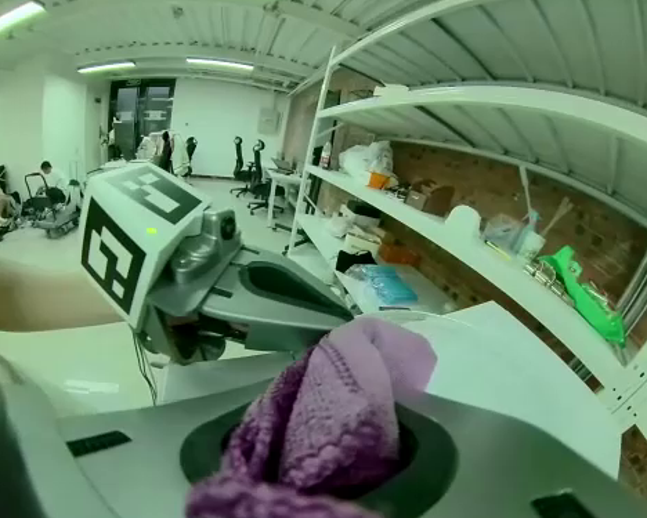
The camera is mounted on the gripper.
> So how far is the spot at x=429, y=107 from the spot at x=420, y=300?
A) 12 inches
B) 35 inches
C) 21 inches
B
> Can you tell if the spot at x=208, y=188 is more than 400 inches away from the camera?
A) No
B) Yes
A
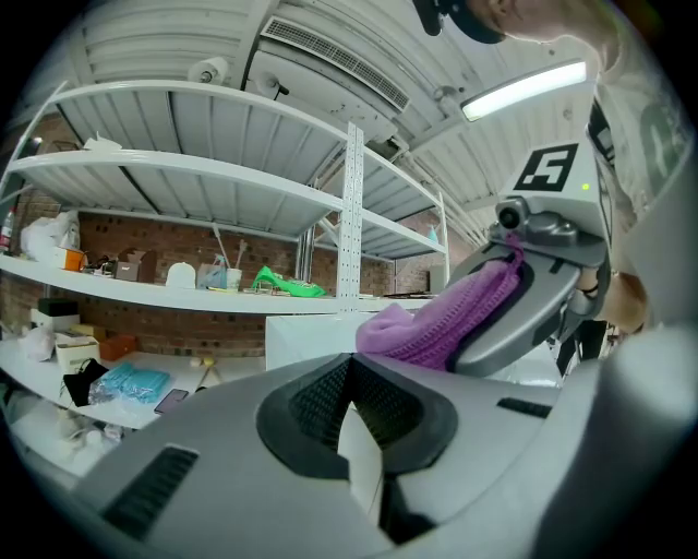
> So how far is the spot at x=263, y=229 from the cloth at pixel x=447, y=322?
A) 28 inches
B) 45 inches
B
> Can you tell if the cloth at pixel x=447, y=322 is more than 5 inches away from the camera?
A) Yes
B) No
B
